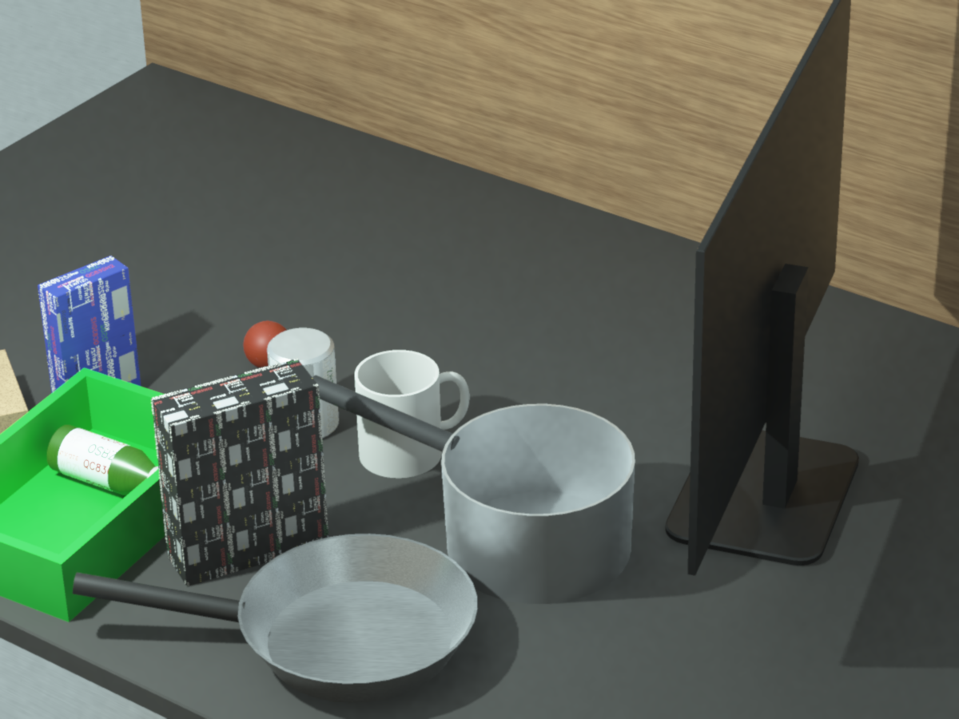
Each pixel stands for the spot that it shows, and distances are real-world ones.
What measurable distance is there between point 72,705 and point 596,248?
3.636 ft

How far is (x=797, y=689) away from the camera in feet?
8.733

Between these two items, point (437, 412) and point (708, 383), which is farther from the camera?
point (437, 412)

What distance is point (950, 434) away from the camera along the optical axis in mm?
3022

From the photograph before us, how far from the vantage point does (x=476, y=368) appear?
315.3cm

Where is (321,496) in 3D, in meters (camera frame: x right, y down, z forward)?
(-0.165, 0.144, 2.839)

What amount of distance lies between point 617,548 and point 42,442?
0.659 metres

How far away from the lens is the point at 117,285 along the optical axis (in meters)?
3.032

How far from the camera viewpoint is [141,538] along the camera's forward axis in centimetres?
285.4

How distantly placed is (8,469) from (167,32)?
3.350ft

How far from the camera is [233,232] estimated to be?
3.427 m

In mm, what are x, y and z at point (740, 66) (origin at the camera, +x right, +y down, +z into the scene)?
(310, -347, 3215)

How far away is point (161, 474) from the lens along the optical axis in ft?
9.161

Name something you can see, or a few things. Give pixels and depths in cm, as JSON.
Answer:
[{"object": "monitor", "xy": [769, 331], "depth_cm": 278.5}, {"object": "bottle", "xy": [98, 460], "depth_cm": 293.2}]

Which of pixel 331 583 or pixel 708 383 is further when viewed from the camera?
pixel 331 583

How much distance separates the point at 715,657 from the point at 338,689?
1.249ft

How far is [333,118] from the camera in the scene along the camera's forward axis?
3.664 metres

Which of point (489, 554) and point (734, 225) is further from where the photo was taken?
point (489, 554)
